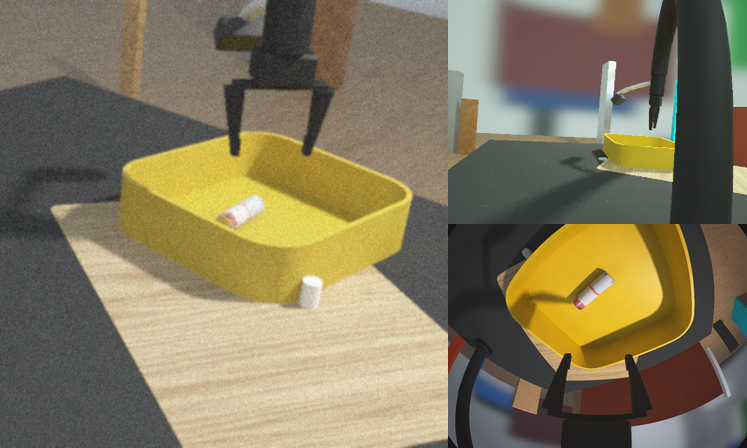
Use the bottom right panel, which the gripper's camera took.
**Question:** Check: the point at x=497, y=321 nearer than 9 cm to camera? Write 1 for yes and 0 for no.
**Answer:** 0

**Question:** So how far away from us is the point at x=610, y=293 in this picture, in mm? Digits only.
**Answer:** 172

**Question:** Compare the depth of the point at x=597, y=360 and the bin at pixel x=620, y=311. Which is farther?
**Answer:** point at x=597, y=360

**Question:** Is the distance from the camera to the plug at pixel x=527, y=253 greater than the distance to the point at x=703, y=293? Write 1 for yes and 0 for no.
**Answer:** 0

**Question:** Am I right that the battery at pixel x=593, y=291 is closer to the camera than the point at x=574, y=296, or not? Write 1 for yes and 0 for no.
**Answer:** 1

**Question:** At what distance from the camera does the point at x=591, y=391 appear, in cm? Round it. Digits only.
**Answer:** 72

